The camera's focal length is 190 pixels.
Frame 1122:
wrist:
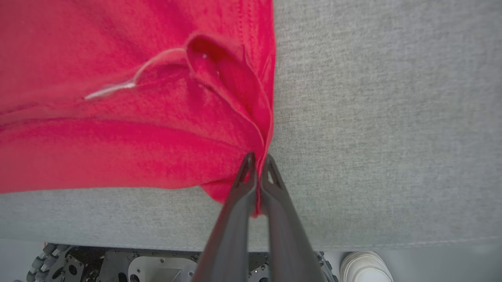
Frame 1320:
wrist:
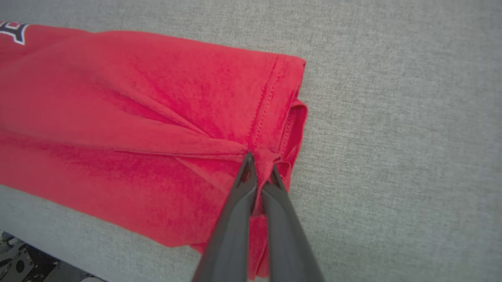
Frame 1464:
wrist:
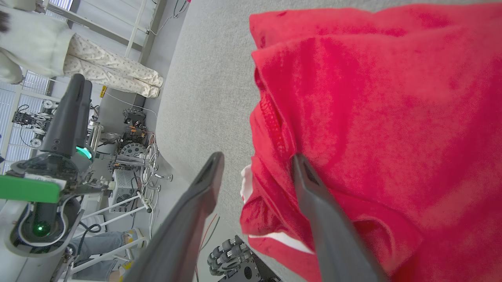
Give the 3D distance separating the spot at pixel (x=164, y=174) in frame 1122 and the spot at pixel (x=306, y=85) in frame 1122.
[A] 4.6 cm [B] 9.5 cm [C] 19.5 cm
B
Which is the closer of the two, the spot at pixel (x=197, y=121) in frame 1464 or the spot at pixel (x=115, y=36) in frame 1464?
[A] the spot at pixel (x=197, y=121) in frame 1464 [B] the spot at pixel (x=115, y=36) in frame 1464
A
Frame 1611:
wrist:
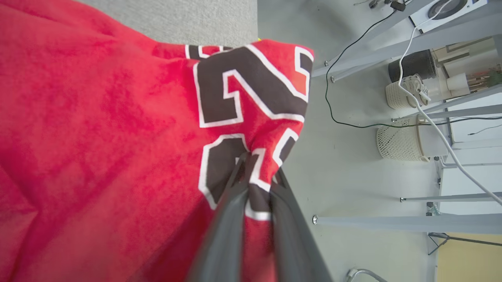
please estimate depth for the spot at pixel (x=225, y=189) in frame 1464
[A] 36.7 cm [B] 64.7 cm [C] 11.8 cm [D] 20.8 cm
D
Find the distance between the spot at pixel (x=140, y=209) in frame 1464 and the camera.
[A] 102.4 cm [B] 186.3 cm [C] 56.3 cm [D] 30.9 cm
B
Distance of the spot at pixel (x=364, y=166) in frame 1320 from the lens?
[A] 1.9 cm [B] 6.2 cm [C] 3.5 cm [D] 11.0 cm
D
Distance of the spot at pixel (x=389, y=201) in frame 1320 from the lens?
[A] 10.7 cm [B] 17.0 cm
A
